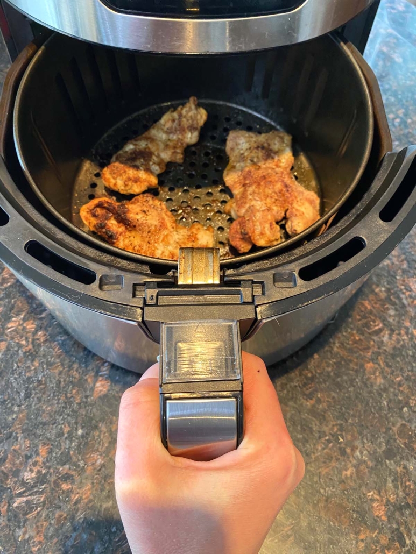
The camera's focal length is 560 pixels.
What is the direct line distance between the perforated crisper plate located at (188, 176) and the spot at (283, 382)?
Answer: ~16.3 cm
Please tell me the depth of the seasoned chicken piece located at (143, 226) as seen from the camera.
Answer: Estimated at 36.1 cm.
What is the true 3D distance from the spot at (120, 181) to the seasoned chicken piece located at (143, 226)?
Answer: My estimate is 4.5 cm.
Tell me the distance from the viewpoint to the spot at (277, 209).
Answer: Maybe 36.5 cm.
Depth estimate for the spot at (176, 304), please.
Answer: Somewhere near 25.5 cm.
